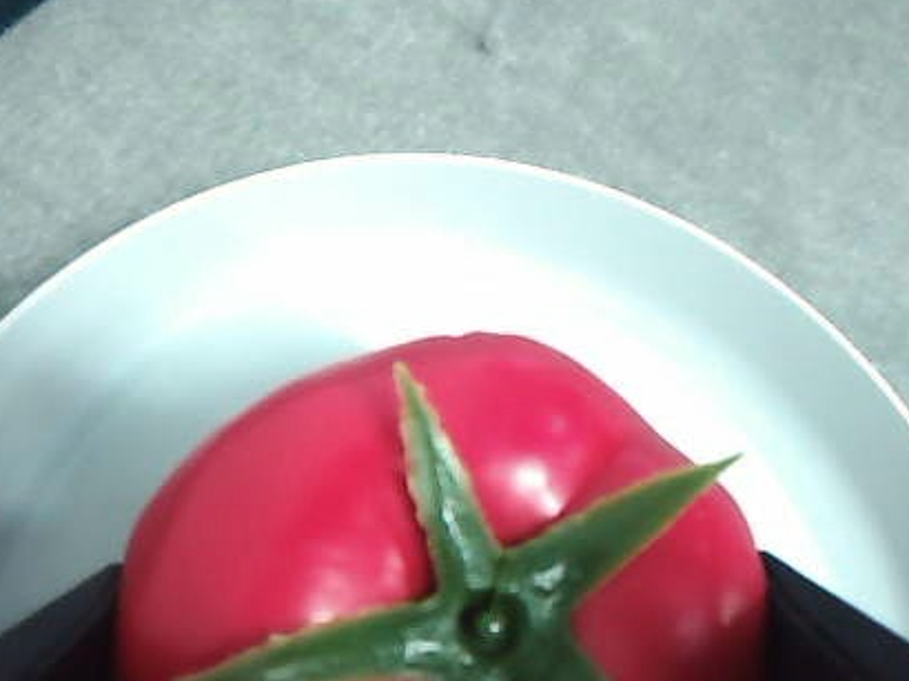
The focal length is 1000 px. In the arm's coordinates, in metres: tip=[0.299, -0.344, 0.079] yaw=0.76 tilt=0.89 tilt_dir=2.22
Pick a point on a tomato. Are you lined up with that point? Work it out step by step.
Tomato: at (440, 635)
Where the gripper would land if it went straight down: (453, 586)
Error right in the image ~ -0.004 m
Error up in the image ~ -0.011 m
Image right, in the arm's axes = (cos(yaw), sin(yaw)) = (cos(0.76), sin(0.76)) = (0.725, 0.689)
Image up, in the arm's axes = (-sin(yaw), cos(yaw)) = (-0.689, 0.725)
Move = error right * image right + error up * image up = -0.004 * (0.725, 0.689) + (-0.011) * (-0.689, 0.725) = (0.005, -0.011) m
Goal = tip + move = (0.299, -0.344) + (0.005, -0.011) = (0.304, -0.355) m
Length of the move = sqrt(0.005**2 + (-0.011)**2) = 0.012 m
Lined up (within 0.02 m)? 0.012 < 0.02, so yes
